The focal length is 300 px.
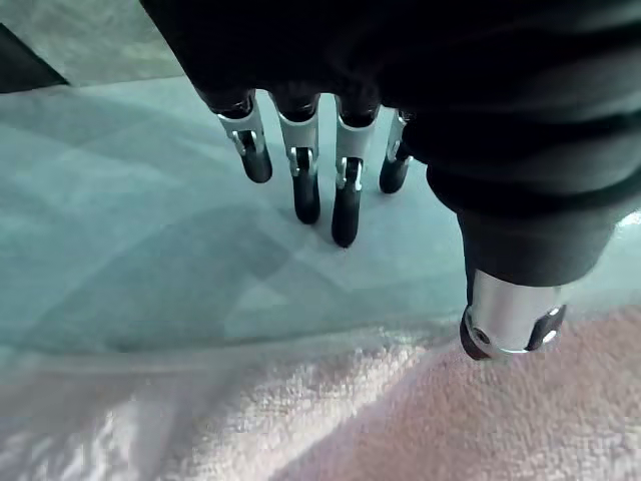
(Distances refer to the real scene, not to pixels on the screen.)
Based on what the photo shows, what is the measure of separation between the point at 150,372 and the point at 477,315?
16.2cm

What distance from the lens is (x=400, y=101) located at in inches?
2.58

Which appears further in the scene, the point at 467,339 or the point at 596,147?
the point at 467,339

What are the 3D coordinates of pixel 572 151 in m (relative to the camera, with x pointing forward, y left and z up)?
(0.050, -0.040, 0.016)

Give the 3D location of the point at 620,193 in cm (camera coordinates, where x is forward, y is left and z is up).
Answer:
(5.4, -5.1, 1.0)

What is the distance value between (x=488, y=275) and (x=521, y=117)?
39 mm

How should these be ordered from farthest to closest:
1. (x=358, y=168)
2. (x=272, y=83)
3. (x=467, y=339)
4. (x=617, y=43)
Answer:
1. (x=358, y=168)
2. (x=467, y=339)
3. (x=272, y=83)
4. (x=617, y=43)

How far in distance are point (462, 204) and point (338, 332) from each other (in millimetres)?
96

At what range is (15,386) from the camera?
0.480ft

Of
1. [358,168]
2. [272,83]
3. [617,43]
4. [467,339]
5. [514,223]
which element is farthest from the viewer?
[358,168]

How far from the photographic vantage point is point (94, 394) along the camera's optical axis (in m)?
0.160

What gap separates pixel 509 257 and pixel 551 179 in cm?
2.0

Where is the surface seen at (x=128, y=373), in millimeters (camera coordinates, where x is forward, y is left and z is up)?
(162, 109, -67)

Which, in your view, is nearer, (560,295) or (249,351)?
(560,295)

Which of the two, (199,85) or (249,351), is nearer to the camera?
(199,85)

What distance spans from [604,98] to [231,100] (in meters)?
0.096

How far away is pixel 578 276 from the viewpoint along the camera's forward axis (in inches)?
2.70

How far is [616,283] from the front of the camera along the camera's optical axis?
137 millimetres

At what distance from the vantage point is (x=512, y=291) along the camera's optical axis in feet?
0.242

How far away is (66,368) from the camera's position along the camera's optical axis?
16.5cm

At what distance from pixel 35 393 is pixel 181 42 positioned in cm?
18.9

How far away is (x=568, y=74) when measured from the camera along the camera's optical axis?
44mm

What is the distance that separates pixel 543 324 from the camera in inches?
3.16
